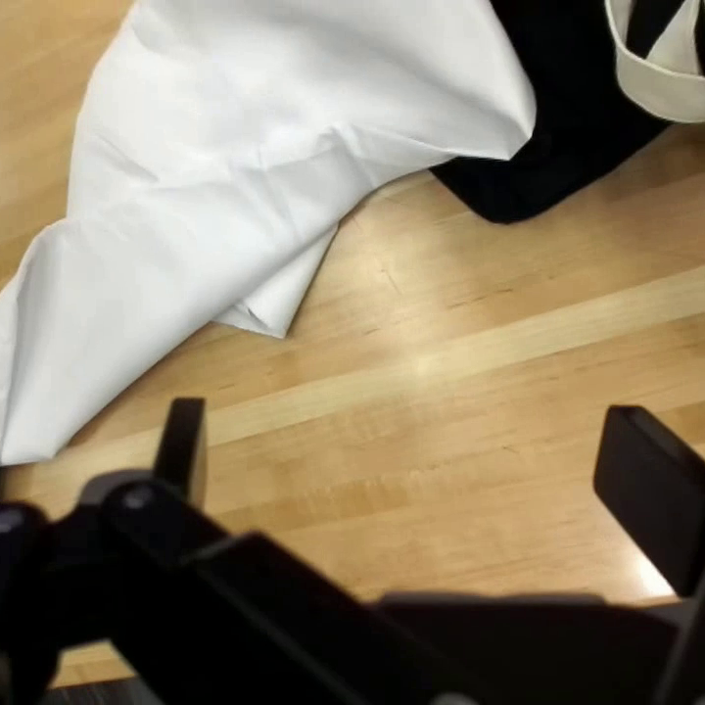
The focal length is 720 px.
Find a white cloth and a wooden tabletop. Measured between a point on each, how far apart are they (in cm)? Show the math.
White cloth: at (198, 215), depth ≈ 50.1 cm
Wooden tabletop: at (433, 442), depth ≈ 50.5 cm
Gap in the image plane ≈ 22.9 cm
Depth gap = 50.5 − 50.1 = 0.4 cm
Distance = √(gap in the image plane² + depth gap²) = √(22.9² + 0.4²) = 22.9 cm
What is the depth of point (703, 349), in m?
0.440
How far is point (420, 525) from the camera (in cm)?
51.6
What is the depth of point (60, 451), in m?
0.608
